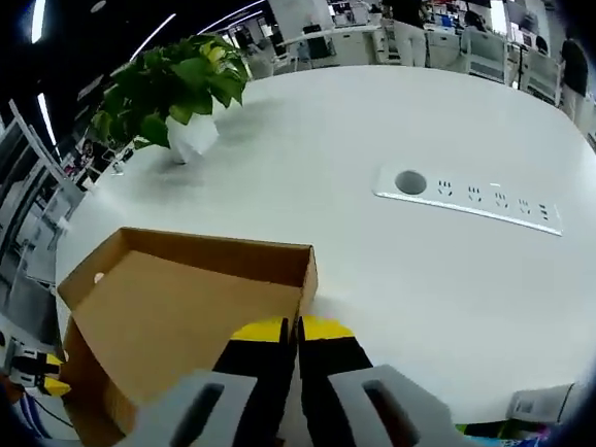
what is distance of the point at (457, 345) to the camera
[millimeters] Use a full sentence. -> The distance from the camera to the point at (457, 345) is 125 millimeters.
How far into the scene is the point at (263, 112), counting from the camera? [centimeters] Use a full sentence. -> The estimated depth of the point at (263, 112) from the camera is 49.7 centimeters.
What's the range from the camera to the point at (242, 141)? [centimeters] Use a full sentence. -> The camera is separated from the point at (242, 141) by 42.4 centimeters.
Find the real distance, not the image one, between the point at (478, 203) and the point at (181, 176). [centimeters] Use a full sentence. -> The 3D distance between the point at (478, 203) and the point at (181, 176) comes to 52.8 centimeters.
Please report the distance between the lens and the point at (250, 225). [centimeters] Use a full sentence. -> The point at (250, 225) appears at a camera distance of 27.3 centimeters.
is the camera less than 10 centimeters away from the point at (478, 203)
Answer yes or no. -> no
